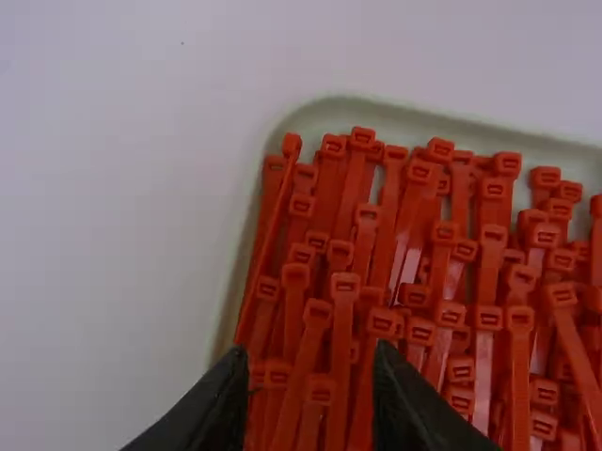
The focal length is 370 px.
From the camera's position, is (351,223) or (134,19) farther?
(134,19)

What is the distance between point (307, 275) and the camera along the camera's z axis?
12.5cm

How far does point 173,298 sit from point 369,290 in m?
0.074

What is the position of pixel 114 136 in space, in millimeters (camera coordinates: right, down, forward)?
(-81, -39, 152)

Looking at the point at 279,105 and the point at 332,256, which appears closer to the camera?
the point at 332,256

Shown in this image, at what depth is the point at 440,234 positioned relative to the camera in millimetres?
133

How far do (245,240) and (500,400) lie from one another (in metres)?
0.105

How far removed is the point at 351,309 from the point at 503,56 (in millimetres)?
129

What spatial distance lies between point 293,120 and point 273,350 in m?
0.089

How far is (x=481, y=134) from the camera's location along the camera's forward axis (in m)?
0.146

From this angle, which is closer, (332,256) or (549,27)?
(332,256)

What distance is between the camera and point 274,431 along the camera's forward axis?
0.120 metres

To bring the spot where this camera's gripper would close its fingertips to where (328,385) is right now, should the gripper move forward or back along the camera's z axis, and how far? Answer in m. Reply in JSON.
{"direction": "forward", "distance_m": 0.021}

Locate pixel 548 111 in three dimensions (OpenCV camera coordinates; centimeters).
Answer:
(10.0, -4.9, 15.2)

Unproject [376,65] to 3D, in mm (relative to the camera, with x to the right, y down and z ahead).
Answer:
(29, -70, 157)

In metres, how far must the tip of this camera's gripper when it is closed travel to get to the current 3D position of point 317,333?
0.025

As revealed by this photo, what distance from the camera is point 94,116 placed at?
154mm

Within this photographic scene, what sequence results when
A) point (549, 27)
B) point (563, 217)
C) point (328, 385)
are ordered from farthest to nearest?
point (549, 27)
point (563, 217)
point (328, 385)

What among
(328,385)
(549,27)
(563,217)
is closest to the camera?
(328,385)

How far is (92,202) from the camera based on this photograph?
5.81 inches

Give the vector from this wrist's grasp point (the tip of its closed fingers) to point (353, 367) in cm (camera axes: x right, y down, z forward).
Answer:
(1.4, 1.3, 2.9)

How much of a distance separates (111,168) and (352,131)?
0.099 m

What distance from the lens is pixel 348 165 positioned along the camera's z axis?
0.142 meters

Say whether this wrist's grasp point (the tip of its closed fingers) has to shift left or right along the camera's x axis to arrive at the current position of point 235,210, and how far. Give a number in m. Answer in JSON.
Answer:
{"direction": "left", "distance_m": 0.029}

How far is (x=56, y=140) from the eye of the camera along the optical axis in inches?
6.00

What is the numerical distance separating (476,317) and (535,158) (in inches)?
2.78

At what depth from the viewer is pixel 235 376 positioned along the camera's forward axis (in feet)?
0.252
